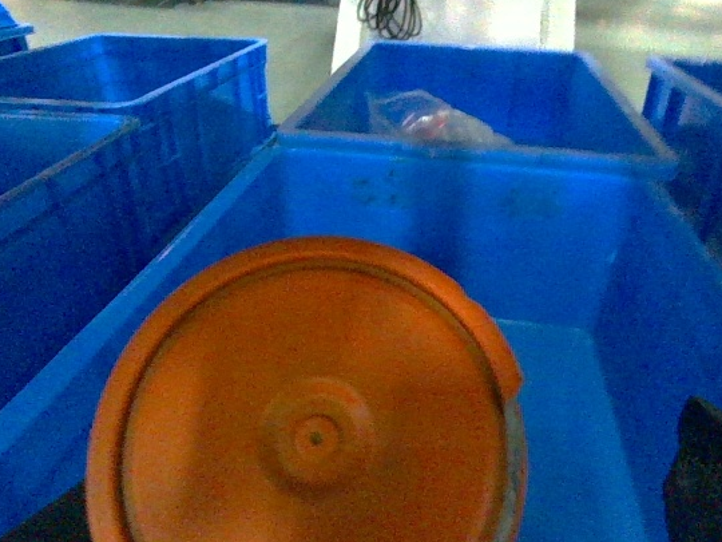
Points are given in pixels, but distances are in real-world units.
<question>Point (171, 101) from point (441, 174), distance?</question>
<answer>That's roughly 357 mm.</answer>
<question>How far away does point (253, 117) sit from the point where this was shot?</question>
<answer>I'd estimate 877 mm.</answer>
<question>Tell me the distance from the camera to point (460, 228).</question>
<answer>About 471 mm.</answer>
